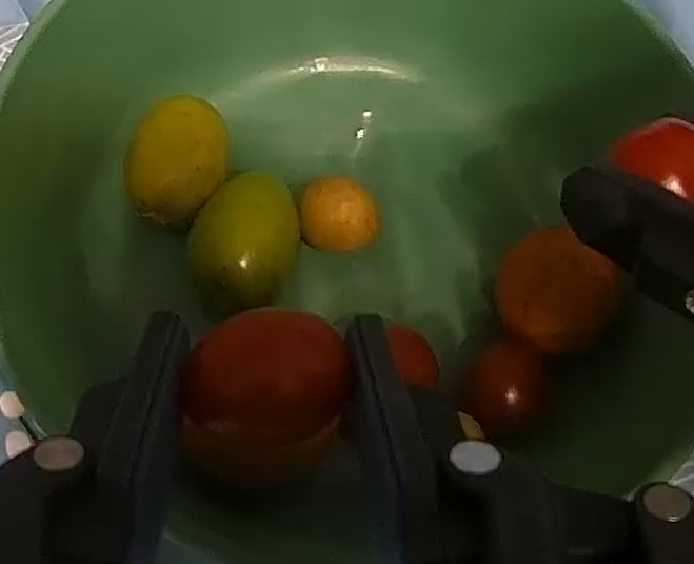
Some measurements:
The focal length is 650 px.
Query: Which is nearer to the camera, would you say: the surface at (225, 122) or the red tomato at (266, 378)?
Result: the red tomato at (266, 378)
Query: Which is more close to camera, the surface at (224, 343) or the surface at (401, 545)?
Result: the surface at (401, 545)
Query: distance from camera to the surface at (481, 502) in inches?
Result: 3.0 inches
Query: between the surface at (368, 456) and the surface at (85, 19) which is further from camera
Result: the surface at (85, 19)
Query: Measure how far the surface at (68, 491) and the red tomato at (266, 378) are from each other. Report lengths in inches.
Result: 1.6 inches
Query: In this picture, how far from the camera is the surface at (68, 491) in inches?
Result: 2.9 inches
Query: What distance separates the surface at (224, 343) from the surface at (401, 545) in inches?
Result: 1.9 inches
